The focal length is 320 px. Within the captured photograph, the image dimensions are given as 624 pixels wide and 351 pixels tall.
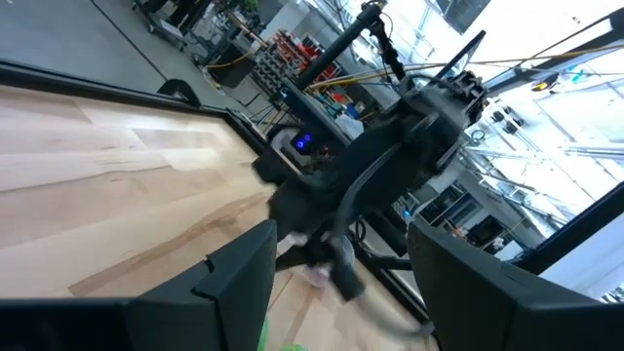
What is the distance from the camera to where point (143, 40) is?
11.042 feet

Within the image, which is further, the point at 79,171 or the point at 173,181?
the point at 173,181

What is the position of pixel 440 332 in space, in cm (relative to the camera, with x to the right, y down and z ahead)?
(3.4, 4.2, 8.5)

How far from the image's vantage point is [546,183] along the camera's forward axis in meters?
4.462

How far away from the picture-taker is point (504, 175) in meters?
4.650

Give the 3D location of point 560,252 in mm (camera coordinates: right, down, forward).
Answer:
(517, 155, 658)

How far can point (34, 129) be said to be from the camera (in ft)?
1.023

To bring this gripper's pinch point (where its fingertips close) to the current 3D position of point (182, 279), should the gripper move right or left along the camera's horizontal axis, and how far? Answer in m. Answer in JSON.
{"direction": "left", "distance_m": 0.037}

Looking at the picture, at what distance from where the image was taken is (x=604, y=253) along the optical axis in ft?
10.628

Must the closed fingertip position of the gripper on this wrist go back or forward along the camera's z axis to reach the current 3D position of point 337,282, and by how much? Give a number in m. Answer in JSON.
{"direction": "forward", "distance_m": 0.187}

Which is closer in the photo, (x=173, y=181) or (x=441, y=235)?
(x=441, y=235)

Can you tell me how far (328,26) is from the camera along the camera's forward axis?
4.623 meters

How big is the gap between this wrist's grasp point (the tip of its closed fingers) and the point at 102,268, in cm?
24.3

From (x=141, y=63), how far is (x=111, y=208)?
3.256 meters

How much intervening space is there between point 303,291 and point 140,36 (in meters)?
3.871

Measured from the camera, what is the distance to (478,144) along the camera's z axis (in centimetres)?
478.5

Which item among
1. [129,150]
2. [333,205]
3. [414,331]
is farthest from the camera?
[414,331]

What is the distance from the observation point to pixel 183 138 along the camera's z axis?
21.33 inches

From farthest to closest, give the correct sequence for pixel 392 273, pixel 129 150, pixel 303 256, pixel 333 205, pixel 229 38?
pixel 229 38
pixel 392 273
pixel 129 150
pixel 303 256
pixel 333 205

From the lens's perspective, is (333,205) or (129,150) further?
(129,150)

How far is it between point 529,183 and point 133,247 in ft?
17.606

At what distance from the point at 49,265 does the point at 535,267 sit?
0.815 metres

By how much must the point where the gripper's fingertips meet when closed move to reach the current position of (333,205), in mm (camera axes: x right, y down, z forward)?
(7, 5, 175)

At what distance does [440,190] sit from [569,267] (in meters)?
1.781

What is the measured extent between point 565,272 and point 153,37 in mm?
5346

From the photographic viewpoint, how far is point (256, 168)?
1.204ft

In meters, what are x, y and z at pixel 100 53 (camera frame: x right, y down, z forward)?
(-1.733, -1.015, 2.531)
